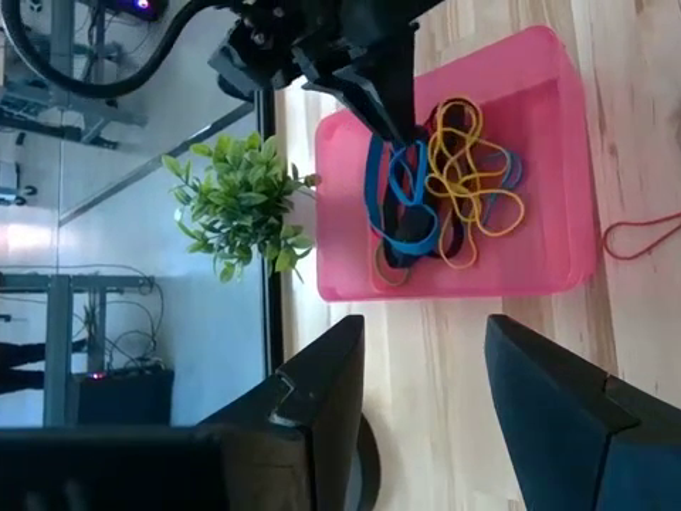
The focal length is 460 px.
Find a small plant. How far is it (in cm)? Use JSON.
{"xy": [236, 200], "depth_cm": 44.4}
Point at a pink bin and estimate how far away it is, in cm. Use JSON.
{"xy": [517, 77], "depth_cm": 37.4}
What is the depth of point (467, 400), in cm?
40.9
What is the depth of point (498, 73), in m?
0.368
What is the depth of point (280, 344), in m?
0.594
